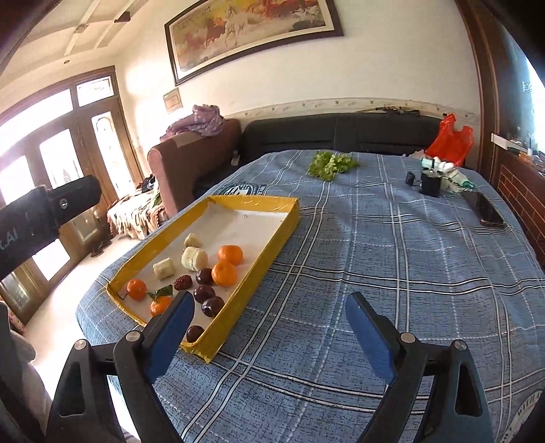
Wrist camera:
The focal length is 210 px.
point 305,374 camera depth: 6.6 inches.
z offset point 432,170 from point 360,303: 11.1 inches.
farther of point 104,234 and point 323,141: Point 104,234.
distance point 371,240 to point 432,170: 11.4 inches.
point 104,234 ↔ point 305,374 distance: 127.8 inches.
